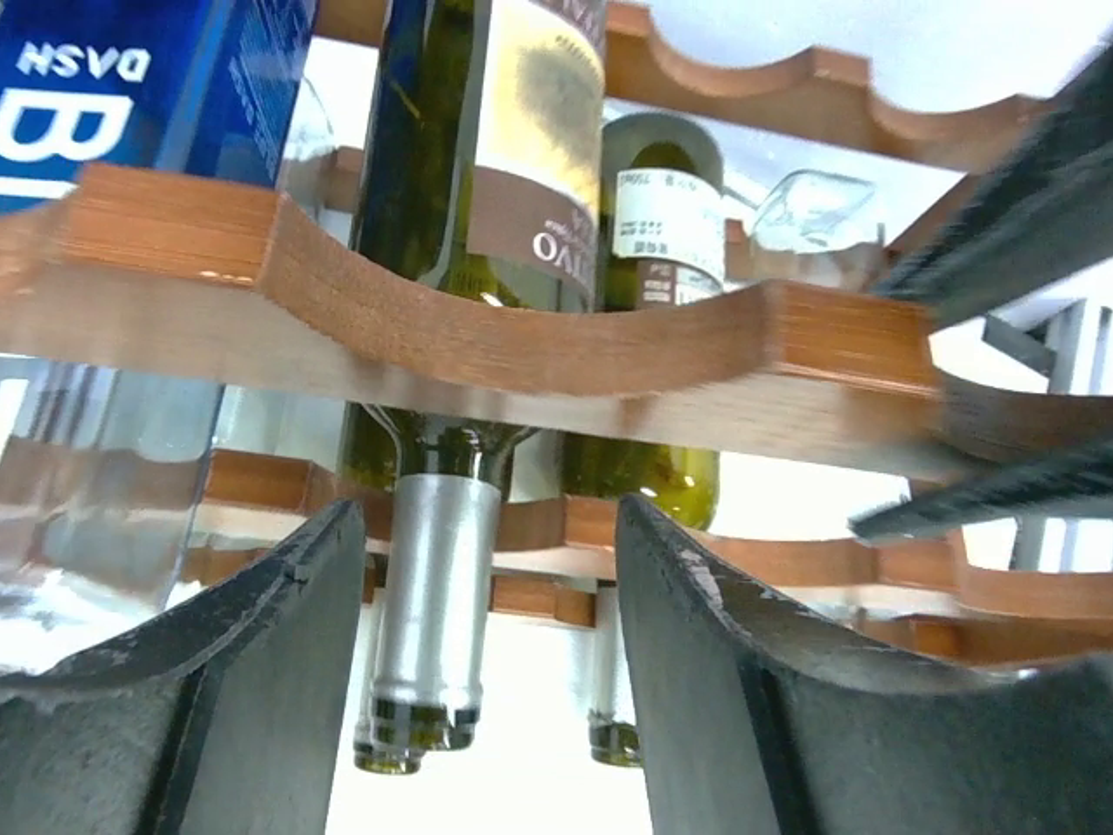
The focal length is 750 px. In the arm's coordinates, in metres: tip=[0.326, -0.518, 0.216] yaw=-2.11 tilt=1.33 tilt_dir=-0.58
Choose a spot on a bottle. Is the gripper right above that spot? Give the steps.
Bottle: at (479, 187)
Going straight down, the gripper lands at: (460, 571)
Error right in the picture ≈ -0.002 m
Error up in the picture ≈ 0.092 m
Picture right, in the arm's axes = (cos(yaw), sin(yaw)) = (cos(-2.11), sin(-2.11)) = (-0.513, -0.858)
Picture up, in the arm's axes = (-sin(yaw), cos(yaw)) = (0.858, -0.513)
Move = error right × picture right + error up × picture up = -0.002 × (-0.513, -0.858) + 0.092 × (0.858, -0.513) = (0.080, -0.045) m
Goal = tip + move = (0.326, -0.518) + (0.080, -0.045) = (0.406, -0.563) m
Distance to move = √(0.080² + (-0.045)²) = 0.092 m
Lined up (within 0.02 m)? 0.092 ≥ 0.02, so no
